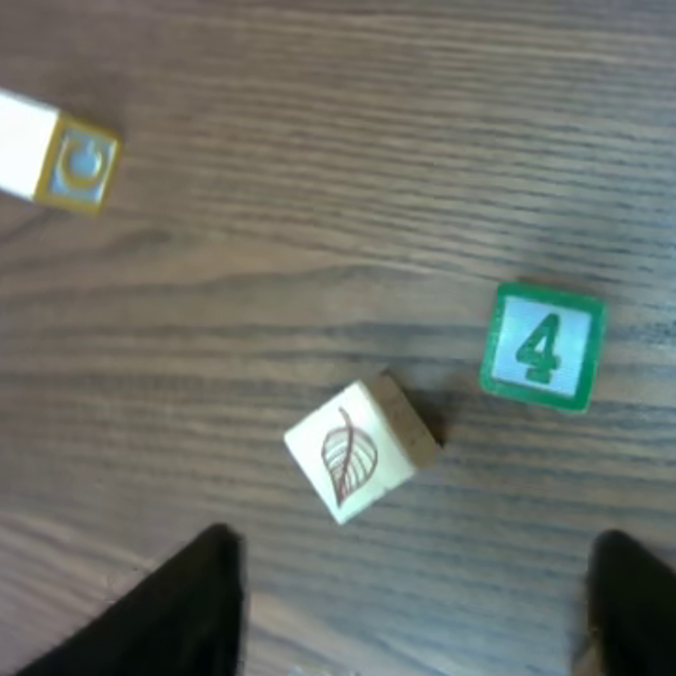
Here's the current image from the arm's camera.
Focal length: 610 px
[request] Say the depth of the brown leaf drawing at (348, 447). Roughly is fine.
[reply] Roughly 7 inches
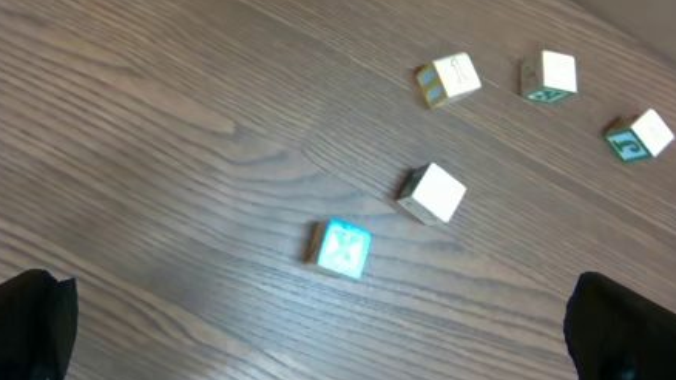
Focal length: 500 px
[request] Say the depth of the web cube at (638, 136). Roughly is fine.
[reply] Roughly 16 inches
